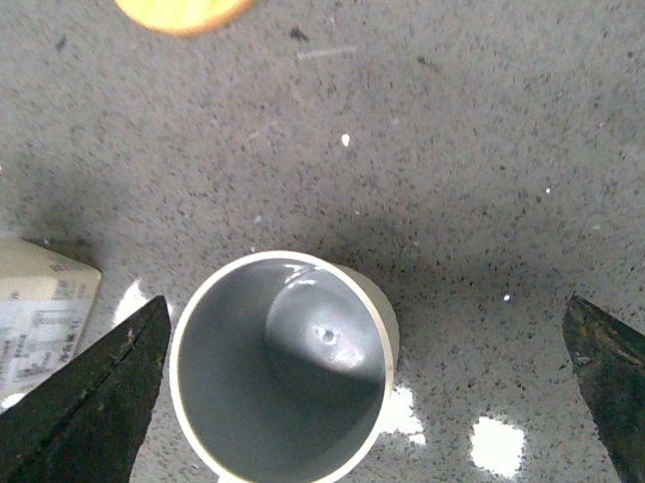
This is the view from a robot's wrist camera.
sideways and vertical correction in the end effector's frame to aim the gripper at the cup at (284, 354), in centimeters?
To center the cup at (284, 354) on the tool axis, the gripper moves 2.7 centimeters to the left and 13.1 centimeters down.
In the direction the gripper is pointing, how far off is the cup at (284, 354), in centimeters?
The along-axis distance from the fingertips to the cup at (284, 354) works out to 10.6 centimeters.
